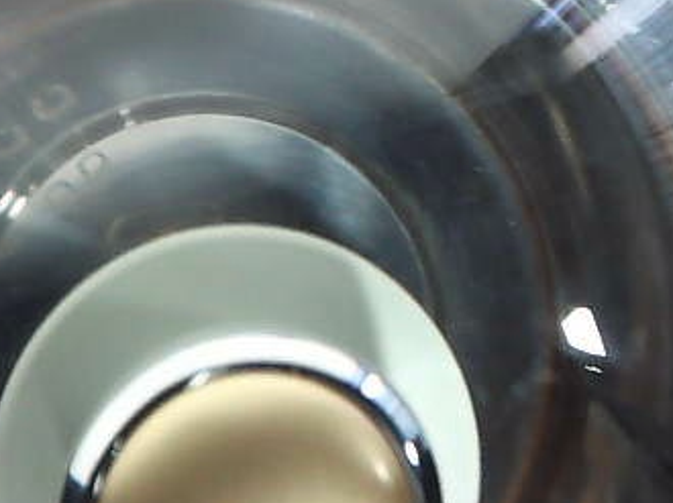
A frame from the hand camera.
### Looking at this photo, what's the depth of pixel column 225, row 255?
About 4.9 in

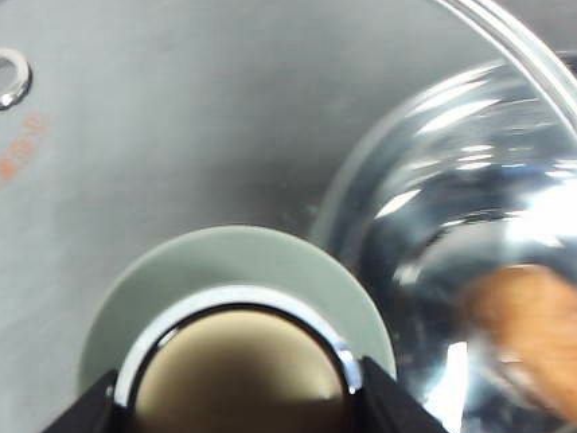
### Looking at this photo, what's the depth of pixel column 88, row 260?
About 16.1 in

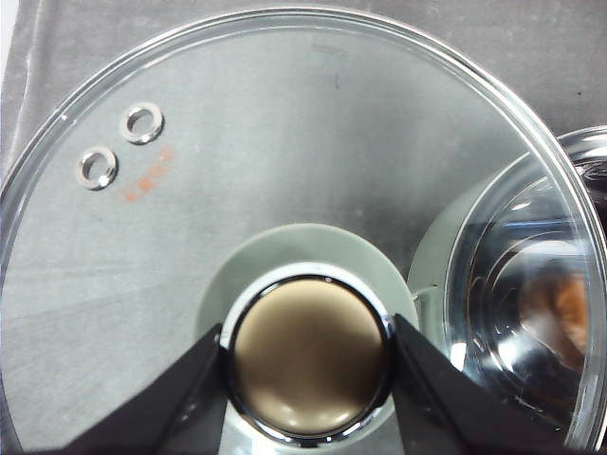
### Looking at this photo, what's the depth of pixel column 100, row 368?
About 15.6 in

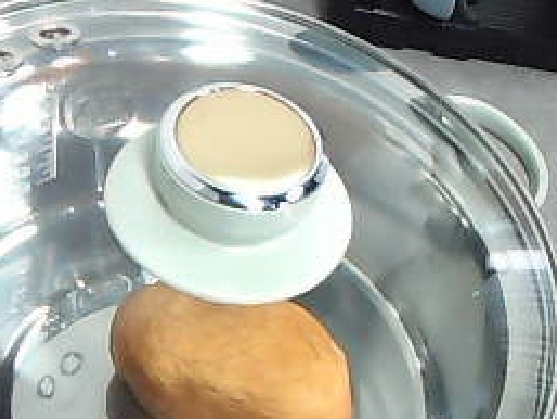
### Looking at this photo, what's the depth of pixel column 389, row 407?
About 16.4 in

